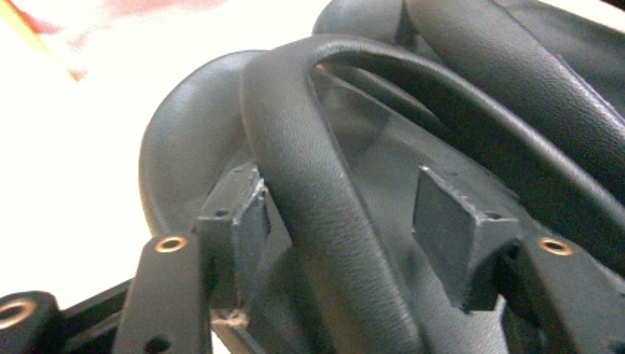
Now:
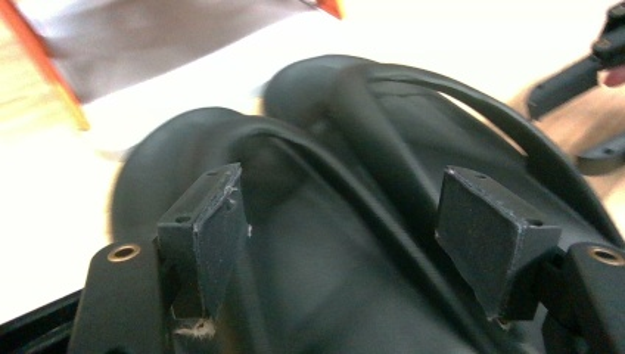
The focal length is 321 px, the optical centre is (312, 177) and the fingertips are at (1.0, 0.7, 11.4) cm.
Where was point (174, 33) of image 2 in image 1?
out of view
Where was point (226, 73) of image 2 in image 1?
[245, 22]
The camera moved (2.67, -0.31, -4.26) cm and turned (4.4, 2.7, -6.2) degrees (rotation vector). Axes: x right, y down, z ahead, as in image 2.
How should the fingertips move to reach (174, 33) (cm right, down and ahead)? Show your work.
In image 1: out of view, so can't triangulate
Estimated depth ≈ 29.2 cm
Right of the camera ≈ -12.7 cm
Down from the camera ≈ -13.2 cm
Offset = (right, down, depth) - fingertips = (-12.7, -13.2, 29.2) - (1.0, 0.7, 11.4) = (-13.7, -13.9, 17.8) cm
Between the fingers? no
